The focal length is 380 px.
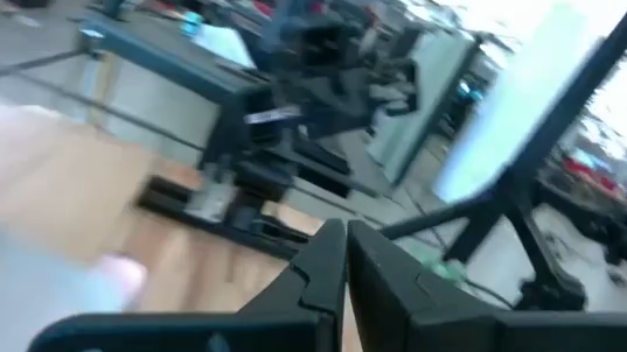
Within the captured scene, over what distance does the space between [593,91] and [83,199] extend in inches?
27.61

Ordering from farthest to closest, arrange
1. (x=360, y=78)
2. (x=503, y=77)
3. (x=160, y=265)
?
(x=503, y=77) → (x=160, y=265) → (x=360, y=78)

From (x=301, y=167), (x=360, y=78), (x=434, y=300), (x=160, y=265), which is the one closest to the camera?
(x=434, y=300)

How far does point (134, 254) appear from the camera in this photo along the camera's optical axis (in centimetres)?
48.1

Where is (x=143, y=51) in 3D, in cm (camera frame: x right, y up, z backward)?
(-42.4, 30.9, -92.5)

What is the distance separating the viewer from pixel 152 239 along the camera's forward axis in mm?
519

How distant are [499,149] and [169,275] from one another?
282.4 cm

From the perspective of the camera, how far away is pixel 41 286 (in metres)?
0.384

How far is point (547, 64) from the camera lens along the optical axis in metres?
2.671

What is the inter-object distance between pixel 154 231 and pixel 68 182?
14.7cm

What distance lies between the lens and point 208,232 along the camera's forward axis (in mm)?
590

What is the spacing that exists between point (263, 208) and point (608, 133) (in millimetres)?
3015

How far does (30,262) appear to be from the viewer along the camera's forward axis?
0.402m

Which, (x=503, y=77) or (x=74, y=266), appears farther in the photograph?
(x=503, y=77)

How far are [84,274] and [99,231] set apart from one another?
3.14 inches

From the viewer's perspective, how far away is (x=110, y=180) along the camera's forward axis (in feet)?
1.928

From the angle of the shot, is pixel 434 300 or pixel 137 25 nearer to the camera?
pixel 434 300

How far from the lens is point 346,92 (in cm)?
34.5

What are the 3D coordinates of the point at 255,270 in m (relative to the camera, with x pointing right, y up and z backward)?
(-0.087, -0.141, -0.562)

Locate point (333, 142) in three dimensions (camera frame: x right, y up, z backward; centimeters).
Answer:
(5.0, 8.6, -97.2)

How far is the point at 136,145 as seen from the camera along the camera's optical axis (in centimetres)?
71.9

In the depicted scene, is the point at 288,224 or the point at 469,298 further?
the point at 288,224

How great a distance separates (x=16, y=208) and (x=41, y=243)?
0.068 meters
